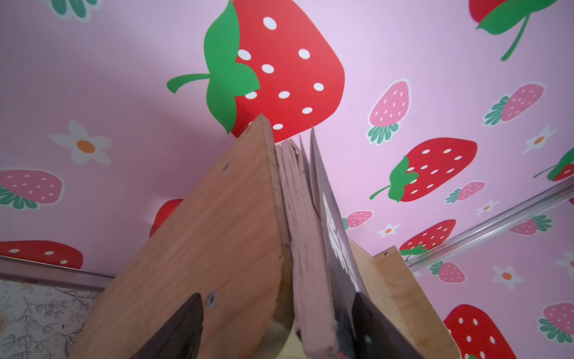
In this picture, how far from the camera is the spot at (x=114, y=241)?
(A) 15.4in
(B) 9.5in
A
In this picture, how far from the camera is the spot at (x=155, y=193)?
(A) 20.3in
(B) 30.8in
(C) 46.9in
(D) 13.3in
D
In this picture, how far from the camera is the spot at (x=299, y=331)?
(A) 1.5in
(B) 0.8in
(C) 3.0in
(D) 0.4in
C
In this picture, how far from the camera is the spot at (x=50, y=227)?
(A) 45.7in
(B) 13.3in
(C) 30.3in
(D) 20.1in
B
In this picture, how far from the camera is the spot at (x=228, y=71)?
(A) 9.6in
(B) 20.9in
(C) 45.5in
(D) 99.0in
A
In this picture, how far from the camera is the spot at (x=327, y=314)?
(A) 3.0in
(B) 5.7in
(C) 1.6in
A
